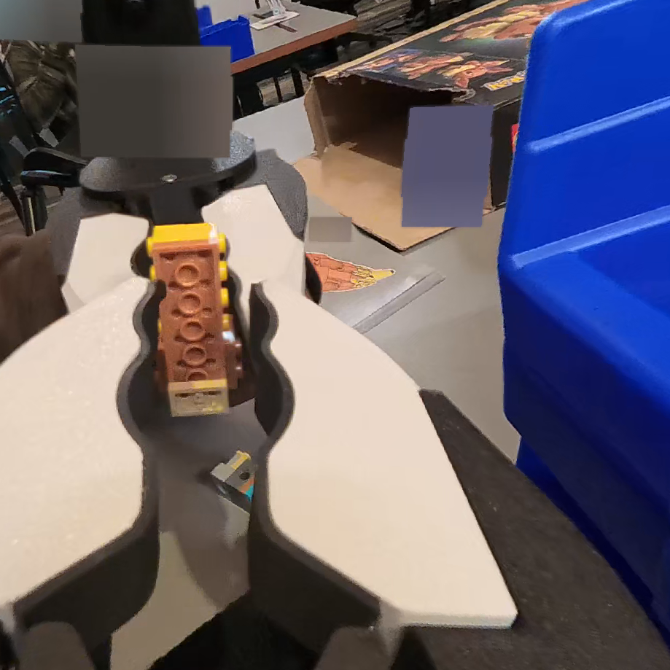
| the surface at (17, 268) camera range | 33.9 cm |
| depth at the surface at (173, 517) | 27.4 cm |
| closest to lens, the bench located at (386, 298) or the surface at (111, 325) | The surface at (111, 325) |
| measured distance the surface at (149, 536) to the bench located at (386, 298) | 32.5 cm |
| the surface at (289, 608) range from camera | 7.4 cm |
